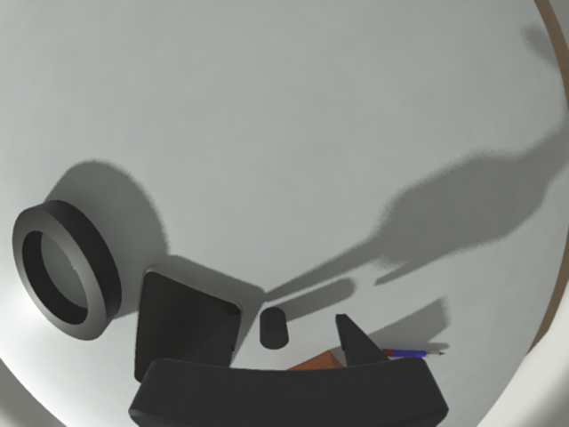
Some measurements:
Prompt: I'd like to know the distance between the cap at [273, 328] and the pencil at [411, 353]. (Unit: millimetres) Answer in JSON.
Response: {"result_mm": 145}

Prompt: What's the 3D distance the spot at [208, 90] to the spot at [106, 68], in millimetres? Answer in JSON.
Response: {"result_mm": 75}

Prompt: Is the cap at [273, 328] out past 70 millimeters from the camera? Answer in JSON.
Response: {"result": true}

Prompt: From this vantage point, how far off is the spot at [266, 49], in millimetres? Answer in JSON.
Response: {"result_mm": 107}

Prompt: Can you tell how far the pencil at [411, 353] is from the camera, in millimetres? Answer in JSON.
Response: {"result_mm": 169}

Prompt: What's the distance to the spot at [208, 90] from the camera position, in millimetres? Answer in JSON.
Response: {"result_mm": 110}

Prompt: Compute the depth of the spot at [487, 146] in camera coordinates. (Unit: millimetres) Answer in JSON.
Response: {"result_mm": 132}

